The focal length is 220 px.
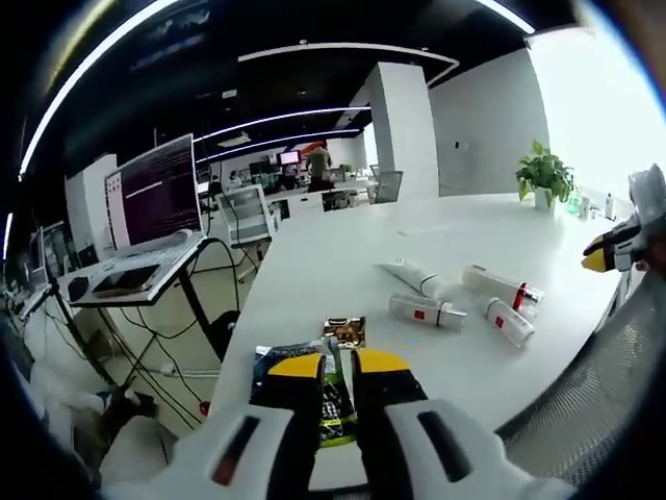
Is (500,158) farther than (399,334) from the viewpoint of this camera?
Yes

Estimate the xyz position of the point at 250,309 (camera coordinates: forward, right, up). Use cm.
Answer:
(39.2, -16.8, -11.6)

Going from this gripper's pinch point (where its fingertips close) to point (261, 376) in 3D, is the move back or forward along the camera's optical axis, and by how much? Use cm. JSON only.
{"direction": "forward", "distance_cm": 10.9}

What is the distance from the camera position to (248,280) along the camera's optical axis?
7.249 feet

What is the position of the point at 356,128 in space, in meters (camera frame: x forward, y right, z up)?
(5.520, 0.550, 3.424)

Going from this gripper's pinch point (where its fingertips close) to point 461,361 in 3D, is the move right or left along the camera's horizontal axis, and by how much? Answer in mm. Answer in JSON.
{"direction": "right", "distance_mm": 156}

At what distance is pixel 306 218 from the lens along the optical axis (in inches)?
44.06

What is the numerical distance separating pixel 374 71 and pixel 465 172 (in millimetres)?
2218

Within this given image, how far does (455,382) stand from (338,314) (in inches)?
8.44

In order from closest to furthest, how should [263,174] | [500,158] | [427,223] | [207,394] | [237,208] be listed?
1. [427,223]
2. [207,394]
3. [237,208]
4. [500,158]
5. [263,174]

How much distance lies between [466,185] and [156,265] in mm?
3862

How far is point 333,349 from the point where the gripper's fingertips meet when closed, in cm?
17.0

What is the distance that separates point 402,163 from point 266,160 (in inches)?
157.32

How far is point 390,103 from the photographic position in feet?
8.396

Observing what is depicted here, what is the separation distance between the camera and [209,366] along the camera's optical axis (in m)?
1.103

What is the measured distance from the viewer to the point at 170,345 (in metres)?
1.265

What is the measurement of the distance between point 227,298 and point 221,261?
0.837m

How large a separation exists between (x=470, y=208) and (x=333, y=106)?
5.208 m

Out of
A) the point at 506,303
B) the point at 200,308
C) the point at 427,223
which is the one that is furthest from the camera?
the point at 427,223

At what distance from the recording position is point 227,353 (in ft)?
0.920

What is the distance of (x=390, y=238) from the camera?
66.7 centimetres

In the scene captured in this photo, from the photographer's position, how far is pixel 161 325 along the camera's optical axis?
1503 millimetres

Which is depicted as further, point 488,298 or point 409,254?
point 409,254

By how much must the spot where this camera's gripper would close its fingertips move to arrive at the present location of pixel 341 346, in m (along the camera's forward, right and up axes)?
(0.155, 0.009, -0.080)

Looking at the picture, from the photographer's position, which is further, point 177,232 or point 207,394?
point 207,394

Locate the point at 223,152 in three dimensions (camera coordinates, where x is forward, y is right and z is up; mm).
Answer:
(5201, -3232, 2766)

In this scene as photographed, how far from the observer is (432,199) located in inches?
47.16
